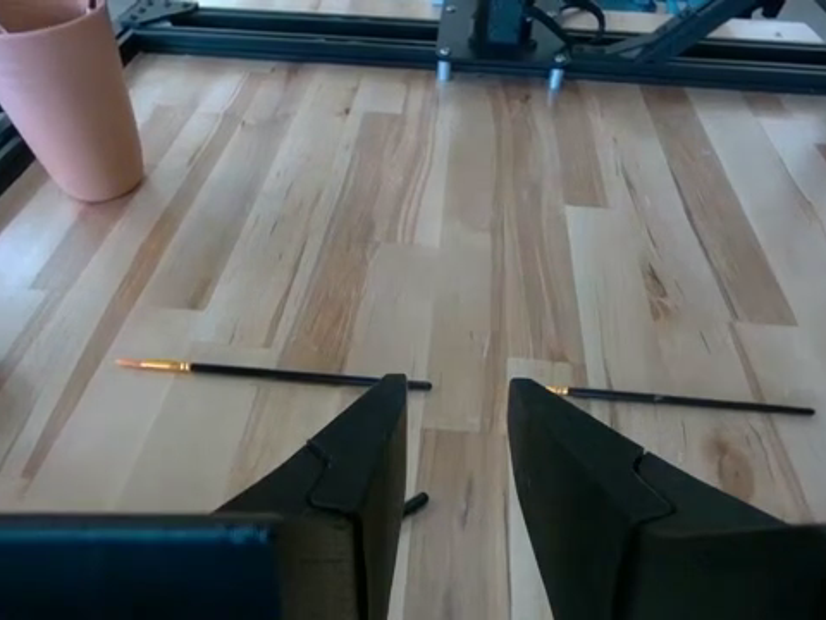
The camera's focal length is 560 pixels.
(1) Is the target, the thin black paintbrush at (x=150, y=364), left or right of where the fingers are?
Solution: left
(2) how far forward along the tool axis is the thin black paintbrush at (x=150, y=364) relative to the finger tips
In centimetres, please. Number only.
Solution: 17.9
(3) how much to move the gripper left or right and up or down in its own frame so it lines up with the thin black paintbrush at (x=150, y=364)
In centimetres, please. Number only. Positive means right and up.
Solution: [-15.4, -7.4]
